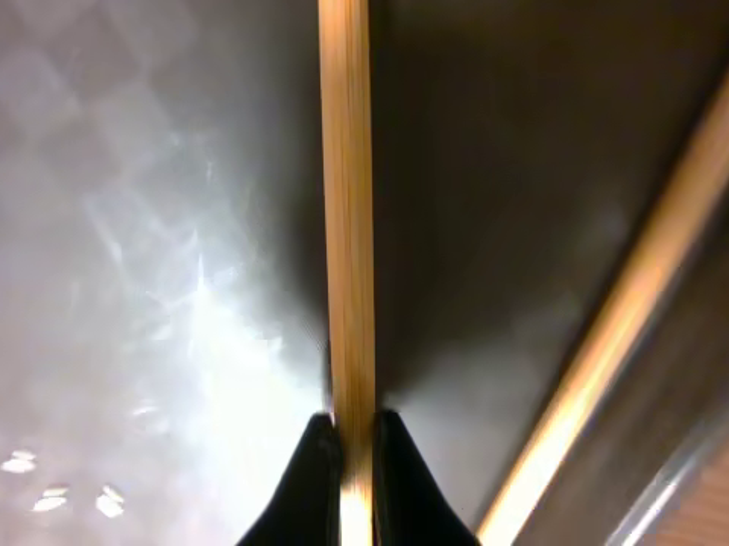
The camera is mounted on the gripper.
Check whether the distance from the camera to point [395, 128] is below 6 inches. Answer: yes
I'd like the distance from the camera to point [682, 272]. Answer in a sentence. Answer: In this image, the depth of point [682, 272] is roughly 3.6 inches.
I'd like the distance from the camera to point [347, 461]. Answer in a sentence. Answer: The distance between the lens and point [347, 461] is 3.9 inches.
